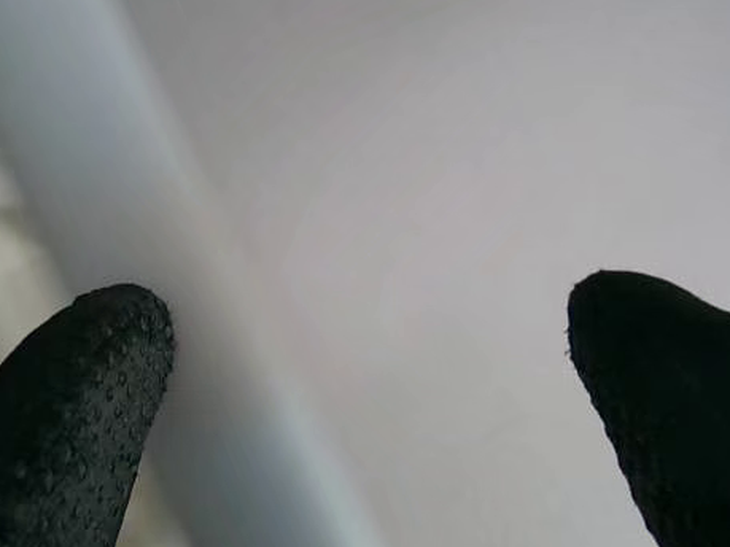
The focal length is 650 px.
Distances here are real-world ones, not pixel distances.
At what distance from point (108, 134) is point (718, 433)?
3.54 inches

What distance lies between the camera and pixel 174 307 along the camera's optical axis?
3.87 inches

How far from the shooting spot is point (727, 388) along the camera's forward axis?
0.071 metres

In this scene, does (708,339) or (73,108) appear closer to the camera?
(708,339)

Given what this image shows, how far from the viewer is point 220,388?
0.098 m

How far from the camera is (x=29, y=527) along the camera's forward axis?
59 mm

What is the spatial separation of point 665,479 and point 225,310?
65mm

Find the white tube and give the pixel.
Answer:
(113, 272)

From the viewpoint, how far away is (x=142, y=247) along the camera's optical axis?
100mm

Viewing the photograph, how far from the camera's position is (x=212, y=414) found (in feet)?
0.321

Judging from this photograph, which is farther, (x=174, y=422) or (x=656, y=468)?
(x=174, y=422)

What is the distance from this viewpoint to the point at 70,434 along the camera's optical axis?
2.54 inches

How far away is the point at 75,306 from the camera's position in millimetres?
82

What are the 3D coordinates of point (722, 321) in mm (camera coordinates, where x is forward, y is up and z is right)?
(81, -6, 43)

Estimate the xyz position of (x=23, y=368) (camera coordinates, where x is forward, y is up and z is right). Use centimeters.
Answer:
(6.9, -1.0, -3.7)

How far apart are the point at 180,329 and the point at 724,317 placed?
0.074m

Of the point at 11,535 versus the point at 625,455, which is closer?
the point at 11,535
